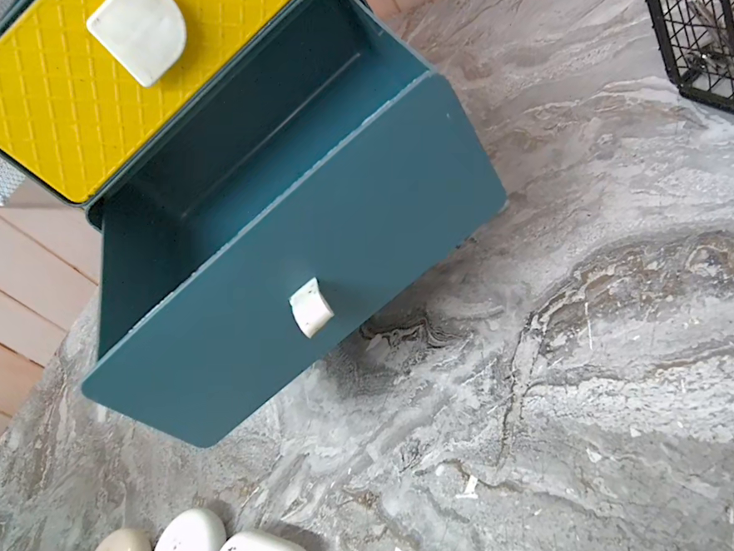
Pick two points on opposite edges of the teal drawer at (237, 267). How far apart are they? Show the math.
Actual span ≈ 18.0 cm
Edges: (101, 404), (433, 71)
Apparent span = sqrt((433 - 101)^2 + (404 - 71)^2) = 470 px
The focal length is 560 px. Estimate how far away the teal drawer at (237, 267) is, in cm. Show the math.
Depth = focal length * actual span / apparent span = 560 * 18.0 / 470 = 21.4 cm
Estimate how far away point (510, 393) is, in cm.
28.5
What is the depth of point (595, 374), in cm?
26.4
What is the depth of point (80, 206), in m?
0.301
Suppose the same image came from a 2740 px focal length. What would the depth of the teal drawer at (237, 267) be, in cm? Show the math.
Depth = focal length * actual span / apparent span = 2740 * 18.0 / 470 = 104.9 cm
